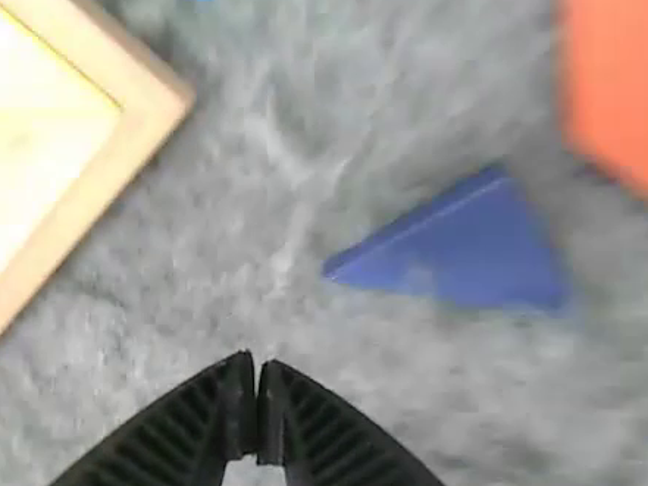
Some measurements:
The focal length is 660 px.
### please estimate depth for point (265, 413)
12cm.

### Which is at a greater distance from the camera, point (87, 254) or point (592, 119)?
Point (87, 254).

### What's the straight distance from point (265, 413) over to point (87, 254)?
8cm.

